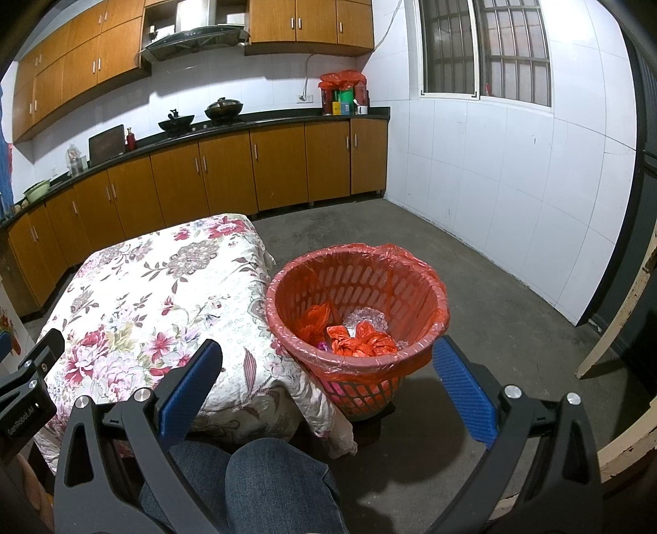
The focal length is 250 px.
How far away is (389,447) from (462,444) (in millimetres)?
224

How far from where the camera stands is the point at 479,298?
106.4cm

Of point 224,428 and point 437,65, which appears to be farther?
point 437,65

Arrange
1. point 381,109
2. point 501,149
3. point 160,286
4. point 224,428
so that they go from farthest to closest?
1. point 381,109
2. point 501,149
3. point 160,286
4. point 224,428

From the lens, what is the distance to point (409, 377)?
75.8 cm

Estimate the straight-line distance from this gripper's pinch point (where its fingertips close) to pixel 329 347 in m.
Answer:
0.34

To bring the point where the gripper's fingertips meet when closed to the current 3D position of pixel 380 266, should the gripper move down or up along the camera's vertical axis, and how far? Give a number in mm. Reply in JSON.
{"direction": "up", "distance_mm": 36}

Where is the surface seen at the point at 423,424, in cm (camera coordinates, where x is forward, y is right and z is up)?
(60.8, 28.4, -46.9)

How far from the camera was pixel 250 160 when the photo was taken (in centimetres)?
167.9

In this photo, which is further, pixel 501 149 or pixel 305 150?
pixel 305 150

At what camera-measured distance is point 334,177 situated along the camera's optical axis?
2001mm

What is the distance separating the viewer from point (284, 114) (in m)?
2.05

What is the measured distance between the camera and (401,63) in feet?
4.82

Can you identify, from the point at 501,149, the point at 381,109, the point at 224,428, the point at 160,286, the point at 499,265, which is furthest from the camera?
the point at 381,109

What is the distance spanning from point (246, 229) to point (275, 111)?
6.357 ft

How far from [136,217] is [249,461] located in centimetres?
195.4

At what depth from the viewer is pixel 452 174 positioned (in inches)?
57.51

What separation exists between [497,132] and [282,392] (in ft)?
5.08

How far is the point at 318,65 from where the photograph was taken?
188.9 centimetres

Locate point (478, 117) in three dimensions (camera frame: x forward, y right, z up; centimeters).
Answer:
(111.2, 89.4, 88.5)

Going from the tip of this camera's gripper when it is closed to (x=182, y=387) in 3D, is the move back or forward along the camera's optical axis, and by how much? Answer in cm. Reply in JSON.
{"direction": "back", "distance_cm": 5.8}

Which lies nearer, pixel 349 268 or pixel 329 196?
pixel 349 268

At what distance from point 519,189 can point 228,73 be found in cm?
240.3

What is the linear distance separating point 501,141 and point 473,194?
0.40 metres

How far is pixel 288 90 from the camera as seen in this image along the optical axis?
6.356 ft

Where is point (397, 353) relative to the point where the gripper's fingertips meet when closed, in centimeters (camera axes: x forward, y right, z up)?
(15.0, 8.1, -6.7)

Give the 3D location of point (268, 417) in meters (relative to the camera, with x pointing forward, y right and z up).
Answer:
(0.278, -0.077, -0.195)
